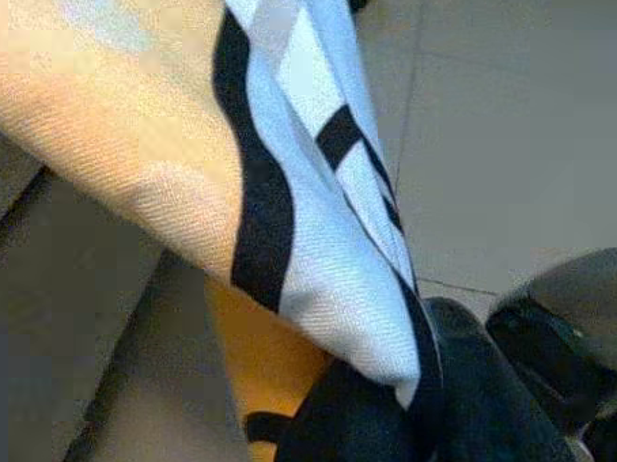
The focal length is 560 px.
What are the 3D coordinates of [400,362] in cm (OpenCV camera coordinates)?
(1.0, 1.5, 6.2)

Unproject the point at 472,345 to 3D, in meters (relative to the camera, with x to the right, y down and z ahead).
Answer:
(0.021, 0.015, 0.069)

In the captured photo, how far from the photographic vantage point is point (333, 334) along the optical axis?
2.45 inches

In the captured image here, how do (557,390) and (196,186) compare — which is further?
(557,390)

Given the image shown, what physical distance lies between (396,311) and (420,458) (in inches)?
0.66

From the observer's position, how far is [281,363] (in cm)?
8.6

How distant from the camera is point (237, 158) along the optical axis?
0.063 m

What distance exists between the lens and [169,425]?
0.549 m

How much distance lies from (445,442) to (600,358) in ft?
0.895

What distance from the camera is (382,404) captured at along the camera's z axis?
0.063 m

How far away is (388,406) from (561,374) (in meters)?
0.278

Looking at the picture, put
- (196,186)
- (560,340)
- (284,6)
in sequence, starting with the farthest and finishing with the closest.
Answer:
(560,340) → (284,6) → (196,186)

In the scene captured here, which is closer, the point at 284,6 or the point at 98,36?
the point at 98,36

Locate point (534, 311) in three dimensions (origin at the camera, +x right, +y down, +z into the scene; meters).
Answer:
(0.133, 0.048, 0.314)

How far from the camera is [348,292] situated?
62mm

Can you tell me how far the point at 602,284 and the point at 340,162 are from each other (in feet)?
0.794

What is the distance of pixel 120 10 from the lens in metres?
0.069

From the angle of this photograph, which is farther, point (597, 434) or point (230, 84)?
point (597, 434)

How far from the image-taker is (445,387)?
0.210 ft

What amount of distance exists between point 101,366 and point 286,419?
20.66 inches

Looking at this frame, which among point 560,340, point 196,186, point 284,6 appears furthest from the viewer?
point 560,340

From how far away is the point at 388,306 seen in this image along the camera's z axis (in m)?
0.063

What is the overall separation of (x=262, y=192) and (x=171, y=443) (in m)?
0.537
